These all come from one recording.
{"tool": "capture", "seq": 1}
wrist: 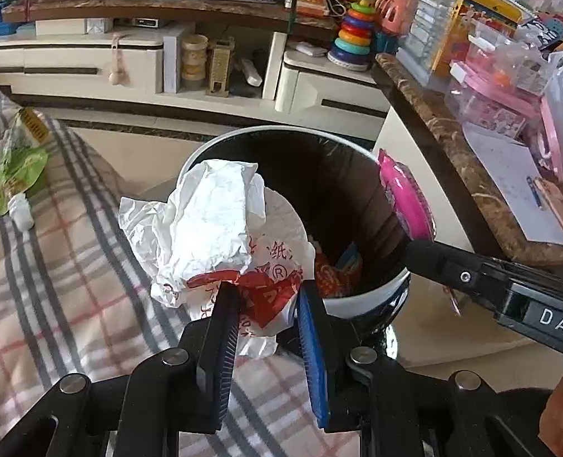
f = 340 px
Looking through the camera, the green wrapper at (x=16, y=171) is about 224 mm away.
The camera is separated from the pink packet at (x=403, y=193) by 175 mm.
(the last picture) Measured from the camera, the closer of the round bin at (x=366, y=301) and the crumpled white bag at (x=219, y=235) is the crumpled white bag.
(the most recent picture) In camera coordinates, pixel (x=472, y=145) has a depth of 547 mm.
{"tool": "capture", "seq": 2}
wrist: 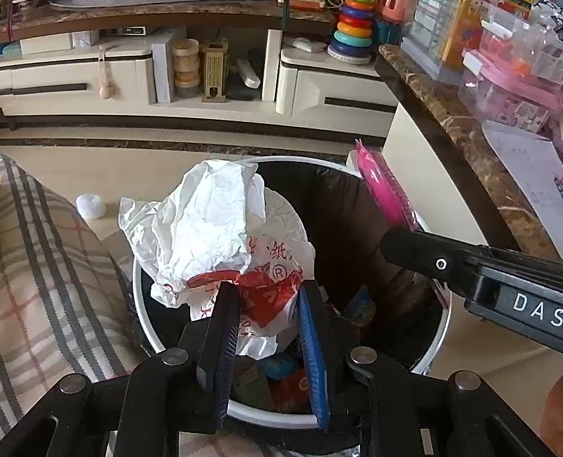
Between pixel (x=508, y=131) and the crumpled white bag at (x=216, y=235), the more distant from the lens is pixel (x=508, y=131).
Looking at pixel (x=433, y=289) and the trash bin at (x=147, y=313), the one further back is pixel (x=433, y=289).
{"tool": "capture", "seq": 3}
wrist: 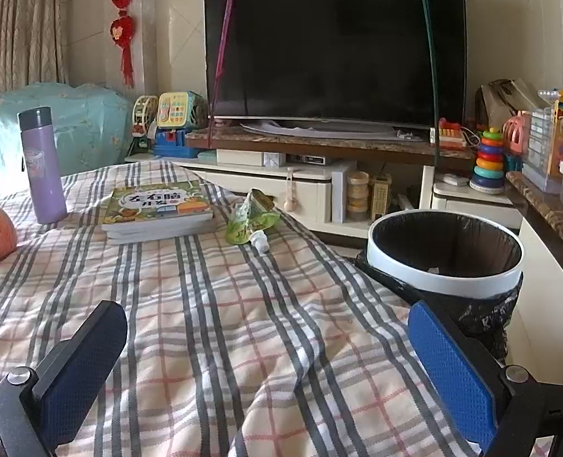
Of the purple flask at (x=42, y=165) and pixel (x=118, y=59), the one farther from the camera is pixel (x=118, y=59).
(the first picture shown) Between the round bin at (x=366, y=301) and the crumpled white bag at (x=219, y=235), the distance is 131 mm.
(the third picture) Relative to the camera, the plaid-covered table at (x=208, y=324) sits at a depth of 296 mm.
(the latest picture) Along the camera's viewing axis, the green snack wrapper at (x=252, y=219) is 454 mm out.
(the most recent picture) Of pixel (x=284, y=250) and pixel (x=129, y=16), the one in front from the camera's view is pixel (x=284, y=250).
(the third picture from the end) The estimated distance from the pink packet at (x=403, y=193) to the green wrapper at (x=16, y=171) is 287 mm.
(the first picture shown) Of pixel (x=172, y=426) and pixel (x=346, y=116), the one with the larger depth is pixel (x=346, y=116).
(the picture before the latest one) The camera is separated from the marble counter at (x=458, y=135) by 490 mm.
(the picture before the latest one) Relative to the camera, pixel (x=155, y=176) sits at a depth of 968 mm.
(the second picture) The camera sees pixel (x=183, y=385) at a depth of 76 mm.
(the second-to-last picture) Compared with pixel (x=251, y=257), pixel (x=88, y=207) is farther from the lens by 726 mm.
